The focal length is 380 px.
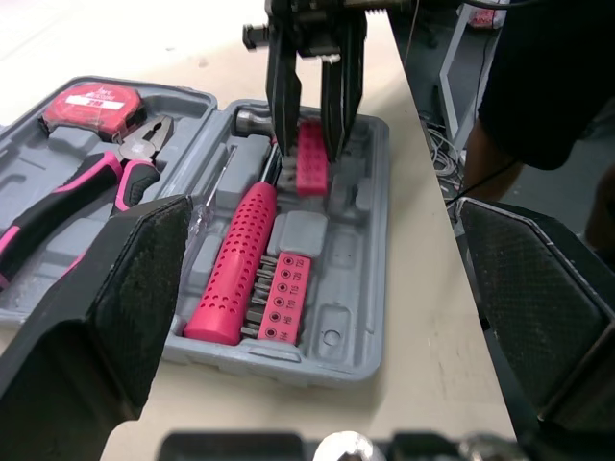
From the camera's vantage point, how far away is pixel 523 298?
2.84 inches

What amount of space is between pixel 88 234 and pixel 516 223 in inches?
7.91

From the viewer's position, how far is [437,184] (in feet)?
0.927

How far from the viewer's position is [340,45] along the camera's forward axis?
0.211 meters

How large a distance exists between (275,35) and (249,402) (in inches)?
7.68

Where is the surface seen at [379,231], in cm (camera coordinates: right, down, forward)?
(3.8, 0.0, 19.9)

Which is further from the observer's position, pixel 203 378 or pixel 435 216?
pixel 435 216

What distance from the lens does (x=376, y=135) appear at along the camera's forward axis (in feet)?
0.823

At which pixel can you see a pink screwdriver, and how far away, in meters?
(235, 264), 0.180 meters

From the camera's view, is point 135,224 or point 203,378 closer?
point 135,224

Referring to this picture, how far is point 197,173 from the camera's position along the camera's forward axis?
219 millimetres

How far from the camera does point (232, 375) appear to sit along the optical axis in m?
0.175

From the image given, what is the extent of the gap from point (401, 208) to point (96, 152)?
0.205 metres

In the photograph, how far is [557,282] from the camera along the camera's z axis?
0.207 feet

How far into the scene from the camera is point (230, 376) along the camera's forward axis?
17.4cm

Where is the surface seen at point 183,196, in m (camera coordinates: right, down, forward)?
(-0.032, -0.009, 0.098)

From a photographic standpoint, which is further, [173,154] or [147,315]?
[173,154]

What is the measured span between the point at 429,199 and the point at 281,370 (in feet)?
0.586
